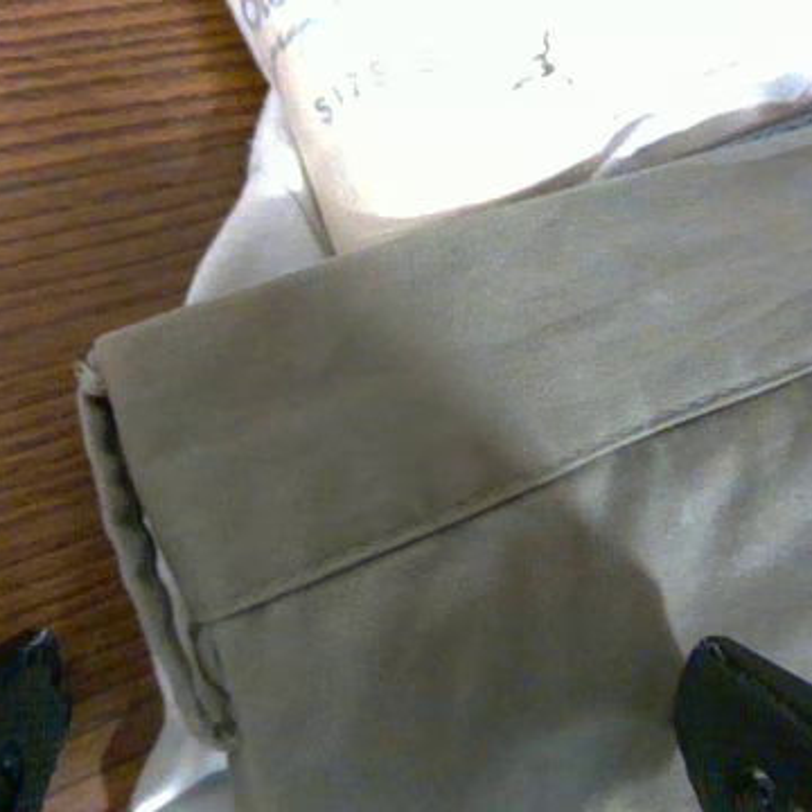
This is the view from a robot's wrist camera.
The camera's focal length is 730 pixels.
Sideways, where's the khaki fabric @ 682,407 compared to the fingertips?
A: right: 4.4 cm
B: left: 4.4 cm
A

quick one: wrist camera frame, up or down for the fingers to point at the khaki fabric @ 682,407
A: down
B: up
B

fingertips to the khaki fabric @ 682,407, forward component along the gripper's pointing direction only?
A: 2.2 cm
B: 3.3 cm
A

